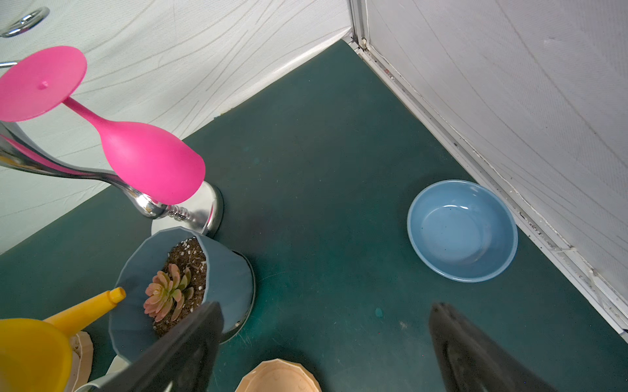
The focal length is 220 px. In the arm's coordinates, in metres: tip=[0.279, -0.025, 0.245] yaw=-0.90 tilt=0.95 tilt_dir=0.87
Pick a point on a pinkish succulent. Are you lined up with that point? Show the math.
Pinkish succulent: at (165, 293)
Spot straight below the gripper: (367, 314)
Gap right in the picture ~ -0.233 m
Gap up in the picture ~ 0.020 m
Picture right, in the arm's axes = (cos(yaw), sin(yaw)) = (cos(-0.90), sin(-0.90)) = (0.622, -0.783)
Picture up, in the arm's axes = (-sin(yaw), cos(yaw)) = (0.783, 0.622)
Move = gap right * picture right + gap up * picture up = -0.233 * (0.622, -0.783) + 0.020 * (0.783, 0.622) = (-0.129, 0.195) m
New position = tip + move = (0.279, -0.025) + (-0.129, 0.195) = (0.150, 0.170) m
Distance to move = sqrt((-0.129)**2 + 0.195**2) = 0.234 m
Lined up (within 0.02 m)? 0.234 >= 0.02, so no
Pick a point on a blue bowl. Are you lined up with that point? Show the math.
Blue bowl: at (462, 231)
Spot straight below the gripper: (367, 314)
Gap right in the picture ~ 0.138 m
Gap up in the picture ~ 0.098 m
Picture right, in the arm's axes = (cos(yaw), sin(yaw)) = (cos(-0.90), sin(-0.90)) = (0.622, -0.783)
Picture up, in the arm's axes = (-sin(yaw), cos(yaw)) = (0.783, 0.622)
Move = gap right * picture right + gap up * picture up = 0.138 * (0.622, -0.783) + 0.098 * (0.783, 0.622) = (0.163, -0.047) m
New position = tip + move = (0.279, -0.025) + (0.163, -0.047) = (0.442, -0.072) m
Distance to move = sqrt(0.163**2 + (-0.047)**2) = 0.170 m
Lined up (within 0.02 m)? 0.170 >= 0.02, so no
